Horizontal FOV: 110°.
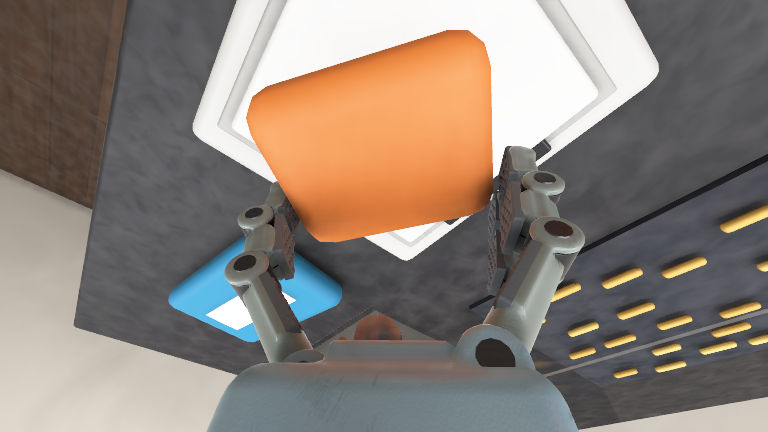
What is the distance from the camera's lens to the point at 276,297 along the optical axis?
0.086 meters

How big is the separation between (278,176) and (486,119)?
0.279 feet

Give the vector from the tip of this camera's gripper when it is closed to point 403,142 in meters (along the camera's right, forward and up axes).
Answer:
(0.002, -0.045, 0.013)

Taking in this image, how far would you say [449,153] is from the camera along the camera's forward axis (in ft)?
0.337

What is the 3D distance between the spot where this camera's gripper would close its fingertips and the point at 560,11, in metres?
0.187

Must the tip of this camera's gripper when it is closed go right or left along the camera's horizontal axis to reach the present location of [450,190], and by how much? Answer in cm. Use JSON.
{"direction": "right", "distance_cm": 2.3}

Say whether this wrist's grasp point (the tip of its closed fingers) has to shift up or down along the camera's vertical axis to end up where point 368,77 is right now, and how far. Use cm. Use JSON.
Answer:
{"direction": "up", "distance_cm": 3.2}

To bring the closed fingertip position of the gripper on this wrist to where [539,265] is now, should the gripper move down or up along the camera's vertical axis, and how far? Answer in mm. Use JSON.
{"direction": "down", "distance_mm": 28}

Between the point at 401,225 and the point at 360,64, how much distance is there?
0.223 feet

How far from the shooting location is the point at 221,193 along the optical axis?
0.346m

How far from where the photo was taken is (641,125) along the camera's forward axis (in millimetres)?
272

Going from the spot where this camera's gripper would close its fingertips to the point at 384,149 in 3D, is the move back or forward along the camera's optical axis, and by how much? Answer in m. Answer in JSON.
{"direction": "back", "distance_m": 0.043}

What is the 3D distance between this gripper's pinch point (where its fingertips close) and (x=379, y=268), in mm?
300

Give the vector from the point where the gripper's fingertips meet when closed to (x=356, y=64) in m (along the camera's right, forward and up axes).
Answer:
(-0.015, -0.053, 0.038)

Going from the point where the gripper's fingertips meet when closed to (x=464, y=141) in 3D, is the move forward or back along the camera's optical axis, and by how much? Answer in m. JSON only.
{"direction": "back", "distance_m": 0.045}

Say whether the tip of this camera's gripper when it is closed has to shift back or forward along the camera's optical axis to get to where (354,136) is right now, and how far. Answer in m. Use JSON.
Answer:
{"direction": "back", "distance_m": 0.047}

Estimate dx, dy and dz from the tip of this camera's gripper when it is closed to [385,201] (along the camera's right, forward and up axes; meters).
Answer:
(-0.004, -0.029, -0.008)

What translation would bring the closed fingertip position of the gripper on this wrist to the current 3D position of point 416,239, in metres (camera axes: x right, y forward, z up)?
(0.036, 0.198, -0.044)

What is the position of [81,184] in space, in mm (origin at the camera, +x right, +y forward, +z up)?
(-1421, 1265, 148)

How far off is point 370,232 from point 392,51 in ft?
0.245
